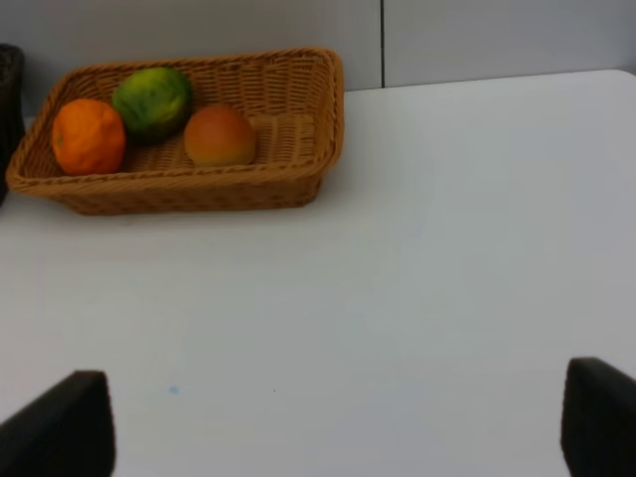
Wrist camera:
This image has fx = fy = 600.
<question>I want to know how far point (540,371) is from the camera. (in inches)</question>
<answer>approximately 16.5 inches</answer>
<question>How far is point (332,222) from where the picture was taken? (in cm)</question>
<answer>approximately 54.3 centimeters</answer>
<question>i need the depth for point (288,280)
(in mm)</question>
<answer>approximately 497 millimeters</answer>
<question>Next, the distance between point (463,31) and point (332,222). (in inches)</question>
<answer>approximately 10.6 inches</answer>
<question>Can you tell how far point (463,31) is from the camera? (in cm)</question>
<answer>approximately 64.3 centimeters</answer>
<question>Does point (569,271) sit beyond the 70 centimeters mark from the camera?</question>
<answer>no</answer>
